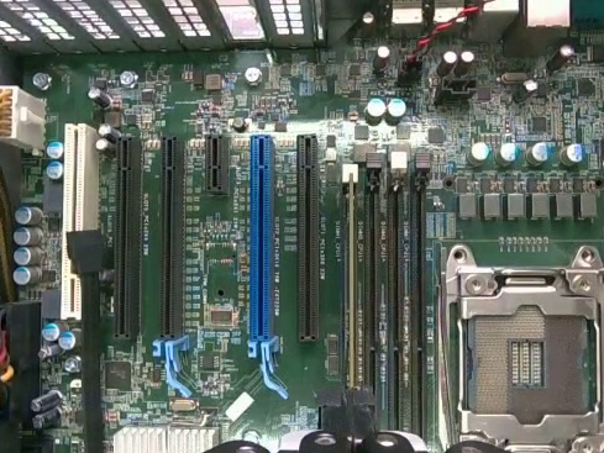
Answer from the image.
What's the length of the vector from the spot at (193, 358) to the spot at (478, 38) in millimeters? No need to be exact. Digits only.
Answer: 192
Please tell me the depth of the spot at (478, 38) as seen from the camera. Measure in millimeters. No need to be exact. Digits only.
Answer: 215
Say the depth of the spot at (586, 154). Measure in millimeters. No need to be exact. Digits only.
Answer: 212
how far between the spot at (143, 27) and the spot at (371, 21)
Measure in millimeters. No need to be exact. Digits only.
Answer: 97
